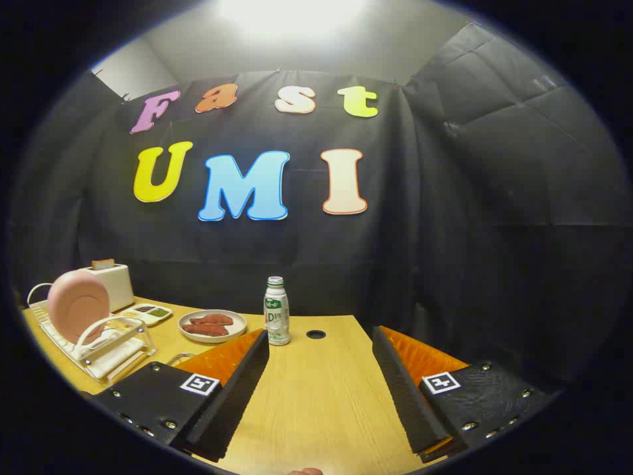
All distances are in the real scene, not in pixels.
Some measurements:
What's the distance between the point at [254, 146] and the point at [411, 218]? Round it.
They're about 70 centimeters apart.
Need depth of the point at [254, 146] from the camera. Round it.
It's roughly 78 centimeters from the lens.
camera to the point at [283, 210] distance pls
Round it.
Around 77 centimeters.
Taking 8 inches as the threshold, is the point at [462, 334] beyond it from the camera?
yes
